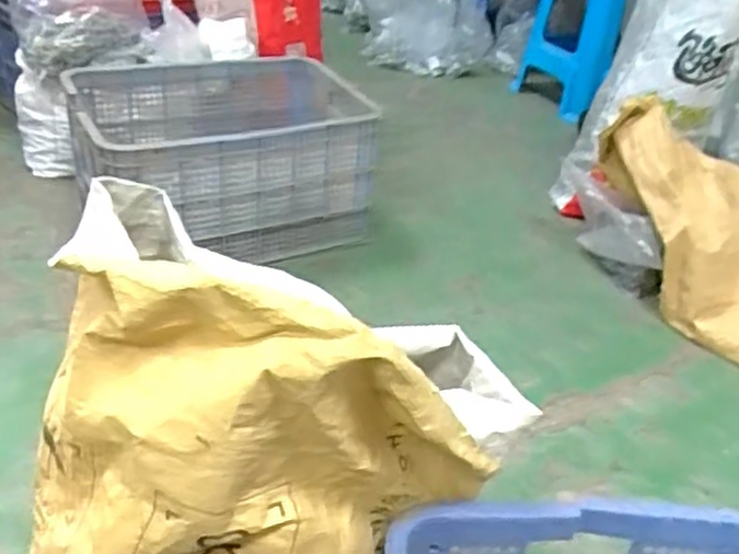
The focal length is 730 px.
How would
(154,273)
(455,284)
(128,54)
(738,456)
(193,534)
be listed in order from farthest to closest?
(128,54) → (455,284) → (738,456) → (193,534) → (154,273)

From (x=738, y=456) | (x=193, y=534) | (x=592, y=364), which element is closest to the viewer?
(x=193, y=534)

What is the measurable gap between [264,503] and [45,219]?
1.162 metres

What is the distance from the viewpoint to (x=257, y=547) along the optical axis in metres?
0.517

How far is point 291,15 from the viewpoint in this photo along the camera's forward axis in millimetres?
1730

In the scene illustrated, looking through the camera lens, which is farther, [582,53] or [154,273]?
[582,53]

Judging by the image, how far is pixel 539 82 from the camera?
2.646m

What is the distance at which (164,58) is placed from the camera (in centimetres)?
158.4

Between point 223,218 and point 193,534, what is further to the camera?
point 223,218

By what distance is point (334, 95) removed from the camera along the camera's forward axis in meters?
1.617

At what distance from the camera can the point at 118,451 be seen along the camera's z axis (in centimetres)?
48.1

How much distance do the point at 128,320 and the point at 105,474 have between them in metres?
0.137

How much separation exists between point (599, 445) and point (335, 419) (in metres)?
0.750

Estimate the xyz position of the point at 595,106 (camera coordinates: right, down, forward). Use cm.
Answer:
(53.5, -40.4, 169.2)

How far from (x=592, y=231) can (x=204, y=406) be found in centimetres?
128.5

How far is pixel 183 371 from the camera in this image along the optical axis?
1.508 ft

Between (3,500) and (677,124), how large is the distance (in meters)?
1.397

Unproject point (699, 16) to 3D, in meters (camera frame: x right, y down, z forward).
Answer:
(0.672, -0.531, 1.442)

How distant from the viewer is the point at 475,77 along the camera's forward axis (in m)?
2.724

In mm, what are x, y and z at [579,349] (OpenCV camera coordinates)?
(374, 130, 1270)

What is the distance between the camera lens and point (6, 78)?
1.758 m

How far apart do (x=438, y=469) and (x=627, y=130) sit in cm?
100.7

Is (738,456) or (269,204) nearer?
(738,456)
